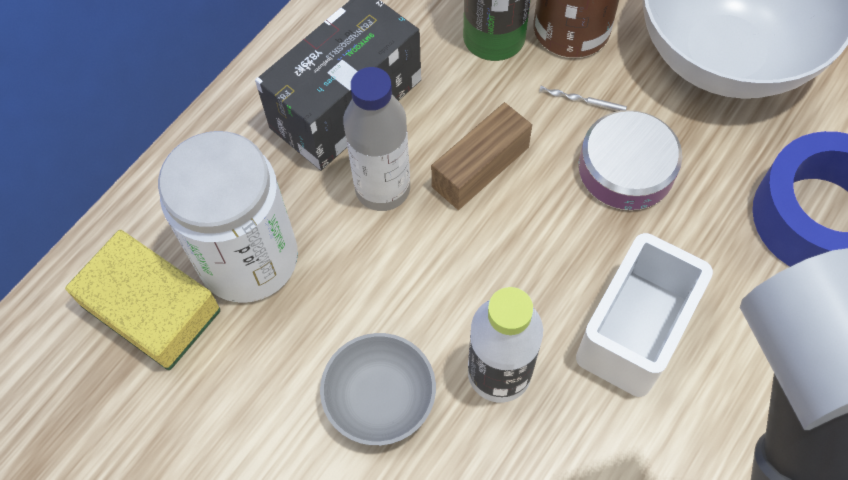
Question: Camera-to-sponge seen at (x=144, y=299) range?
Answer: 75.2 cm.

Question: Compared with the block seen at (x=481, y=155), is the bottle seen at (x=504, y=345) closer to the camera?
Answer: Yes.

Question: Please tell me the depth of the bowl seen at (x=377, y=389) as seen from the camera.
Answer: 75.4 cm.

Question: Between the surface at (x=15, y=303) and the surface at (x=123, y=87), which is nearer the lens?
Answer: The surface at (x=15, y=303).

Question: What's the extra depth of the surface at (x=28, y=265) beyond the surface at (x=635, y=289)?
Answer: 30.5 cm.

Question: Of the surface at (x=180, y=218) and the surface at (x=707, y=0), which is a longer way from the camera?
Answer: The surface at (x=707, y=0).

